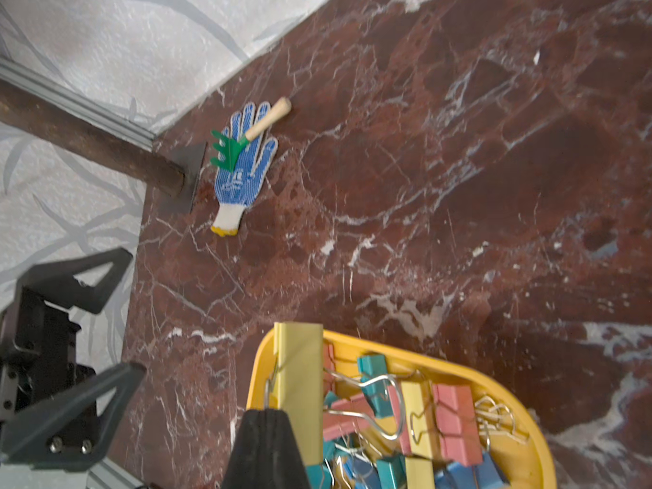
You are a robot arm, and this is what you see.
From the viewpoint of this shot, is the spot at [405, 395] under 10cm away?
Options: No | Yes
No
Say the depth of the spot at [145, 479].
Options: 31.6cm | 51.1cm
51.1cm
Of the two, the spot at [618, 269] and the spot at [92, 129], which one is farther back?
Options: the spot at [618, 269] | the spot at [92, 129]
the spot at [92, 129]
Tell me the distance between the spot at [145, 479] and the spot at [497, 284].
Options: 39.4cm | 25.7cm | 60.5cm
60.5cm
distance camera the spot at [497, 445]
Options: 27.6cm | 15.1cm | 8.2cm
27.6cm
please estimate depth for the spot at [503, 283]
Options: 30.2cm | 15.3cm
30.2cm
Is the spot at [497, 284] more distant from the camera than 75cm?
Options: Yes | No
No
